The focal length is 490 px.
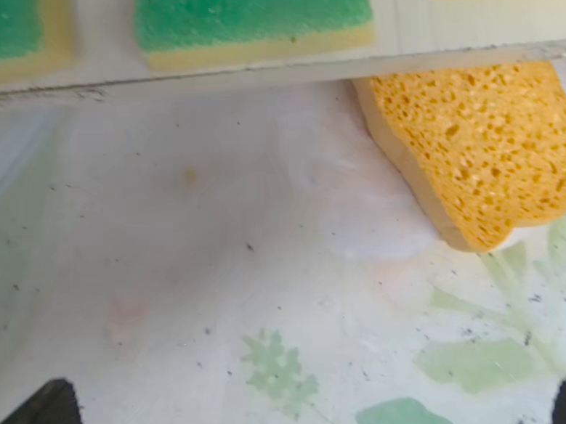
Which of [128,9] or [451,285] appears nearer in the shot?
[128,9]

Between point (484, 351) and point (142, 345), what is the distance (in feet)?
0.453

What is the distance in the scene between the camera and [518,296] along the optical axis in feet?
0.651

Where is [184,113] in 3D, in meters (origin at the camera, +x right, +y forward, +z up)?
(-0.043, 0.218, 0.042)

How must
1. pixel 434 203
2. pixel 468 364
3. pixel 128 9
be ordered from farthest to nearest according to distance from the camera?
1. pixel 468 364
2. pixel 434 203
3. pixel 128 9

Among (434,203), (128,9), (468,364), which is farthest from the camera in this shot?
(468,364)

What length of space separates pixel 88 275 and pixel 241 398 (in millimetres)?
80

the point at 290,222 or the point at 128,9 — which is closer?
the point at 128,9

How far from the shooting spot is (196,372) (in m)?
0.212

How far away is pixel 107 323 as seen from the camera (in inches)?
8.57

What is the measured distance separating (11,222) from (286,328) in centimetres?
12.6

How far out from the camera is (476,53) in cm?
14.5

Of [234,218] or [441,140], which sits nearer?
[441,140]

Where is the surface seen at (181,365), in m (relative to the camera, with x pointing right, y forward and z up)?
(-0.040, 0.213, -0.056)

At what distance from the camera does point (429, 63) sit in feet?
0.493

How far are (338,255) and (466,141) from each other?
0.227ft

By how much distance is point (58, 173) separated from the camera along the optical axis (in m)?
0.223

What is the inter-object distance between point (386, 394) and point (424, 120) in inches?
4.03

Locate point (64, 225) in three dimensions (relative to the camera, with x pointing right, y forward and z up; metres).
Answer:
(-0.093, 0.222, -0.003)

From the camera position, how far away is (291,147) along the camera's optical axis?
21.1 cm

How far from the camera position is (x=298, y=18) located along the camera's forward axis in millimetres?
129

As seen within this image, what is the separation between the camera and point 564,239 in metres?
0.197

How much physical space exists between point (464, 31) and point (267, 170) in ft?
0.330
